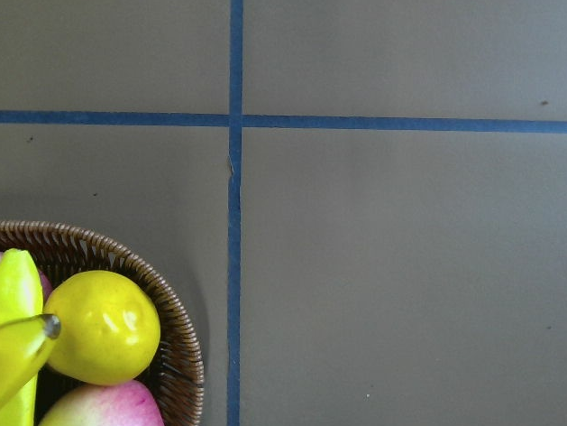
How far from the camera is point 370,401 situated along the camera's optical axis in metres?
0.350

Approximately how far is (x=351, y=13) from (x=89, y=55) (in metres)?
0.212

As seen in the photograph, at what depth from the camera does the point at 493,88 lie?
350 mm

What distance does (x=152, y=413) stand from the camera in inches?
11.24

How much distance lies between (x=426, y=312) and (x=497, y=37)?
23.9cm

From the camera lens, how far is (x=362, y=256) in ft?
1.137

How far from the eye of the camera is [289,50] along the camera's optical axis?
338 mm

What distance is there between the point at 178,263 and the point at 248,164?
9.8 centimetres

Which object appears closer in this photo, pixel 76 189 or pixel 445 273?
pixel 76 189

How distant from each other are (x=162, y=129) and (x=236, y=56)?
0.274 feet

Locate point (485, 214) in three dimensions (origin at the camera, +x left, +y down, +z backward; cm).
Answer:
(-17.1, 0.1, -35.2)

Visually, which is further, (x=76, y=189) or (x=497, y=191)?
(x=497, y=191)

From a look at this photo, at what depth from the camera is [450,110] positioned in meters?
0.348

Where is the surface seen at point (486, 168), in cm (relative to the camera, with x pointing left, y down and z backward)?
(-17.1, -3.8, -35.1)

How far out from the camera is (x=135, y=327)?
0.883ft

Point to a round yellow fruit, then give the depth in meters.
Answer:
[104,326], 0.256 meters

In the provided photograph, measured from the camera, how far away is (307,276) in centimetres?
34.4
